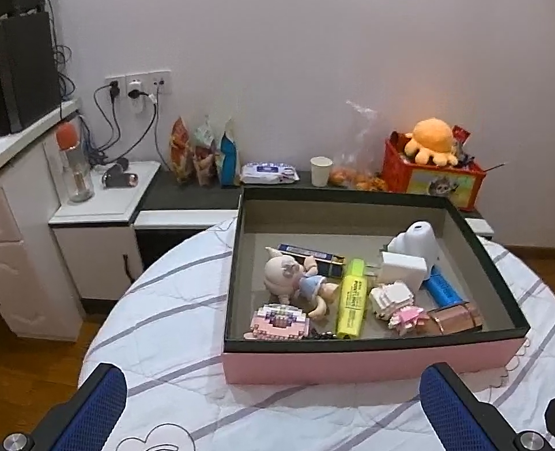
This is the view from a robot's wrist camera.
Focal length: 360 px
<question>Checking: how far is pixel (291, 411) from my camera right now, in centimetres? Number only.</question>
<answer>25.9</answer>
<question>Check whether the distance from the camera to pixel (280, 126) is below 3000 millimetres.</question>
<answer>yes</answer>
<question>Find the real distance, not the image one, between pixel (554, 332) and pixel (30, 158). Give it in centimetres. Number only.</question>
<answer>125.2</answer>
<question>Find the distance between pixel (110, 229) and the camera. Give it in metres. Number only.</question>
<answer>1.001</answer>
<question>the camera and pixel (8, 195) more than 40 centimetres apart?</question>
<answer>yes</answer>
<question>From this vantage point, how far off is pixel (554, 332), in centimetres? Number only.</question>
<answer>32.0</answer>
